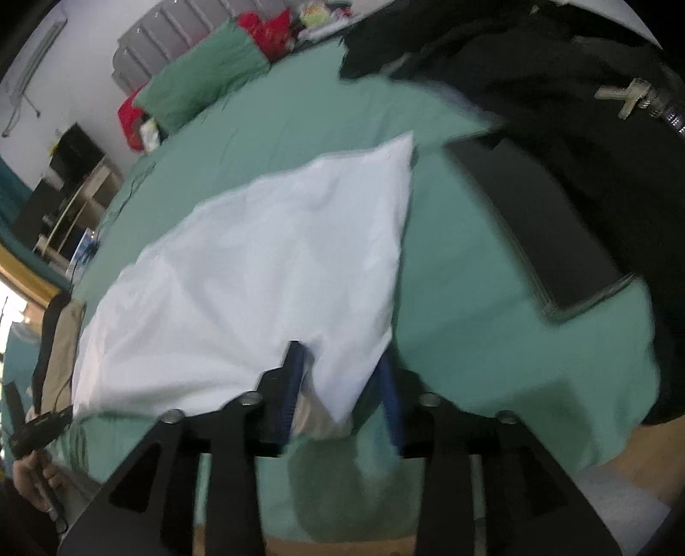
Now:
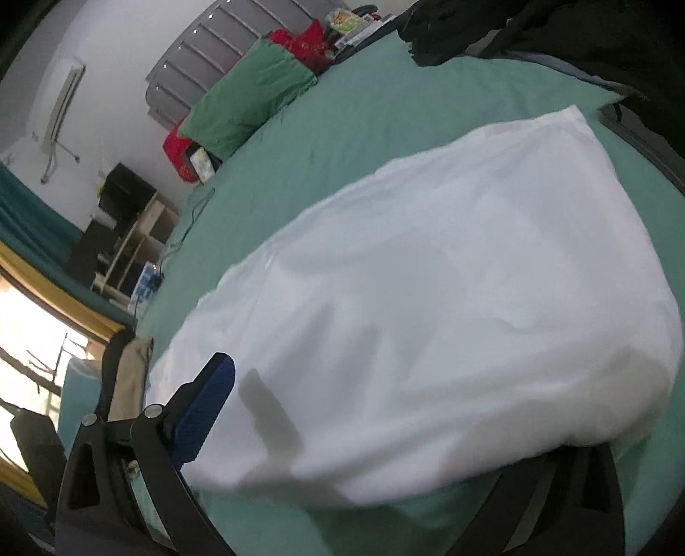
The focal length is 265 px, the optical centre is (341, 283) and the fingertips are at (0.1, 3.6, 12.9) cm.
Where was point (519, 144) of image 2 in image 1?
[344, 174]
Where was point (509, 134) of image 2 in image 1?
[342, 164]
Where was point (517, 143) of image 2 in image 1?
[343, 173]
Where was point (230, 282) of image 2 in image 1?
[143, 260]
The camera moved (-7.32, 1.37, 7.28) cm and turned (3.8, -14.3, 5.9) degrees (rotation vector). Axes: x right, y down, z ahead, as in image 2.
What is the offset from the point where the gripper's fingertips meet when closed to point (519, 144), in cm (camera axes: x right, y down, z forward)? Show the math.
In image 1: (344, 174)
Lens distortion: too large to triangulate
Depth: about 12.4 cm
Right of the camera: about 11.6 cm
Down from the camera: about -9.0 cm
Offset = (right, down, depth) - fingertips = (11.6, -9.0, 12.4) - (0.1, 3.6, 12.9) = (11.5, -12.6, -0.5) cm
Between the fingers? no
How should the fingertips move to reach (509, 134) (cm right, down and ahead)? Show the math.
In image 1: (342, 164)
Lens distortion: too large to triangulate
Depth: about 13.2 cm
Right of the camera: about 11.5 cm
Down from the camera: about -10.2 cm
Offset = (right, down, depth) - fingertips = (11.5, -10.2, 13.2) - (0.1, 3.6, 12.9) = (11.4, -13.8, 0.3) cm
Between the fingers? no
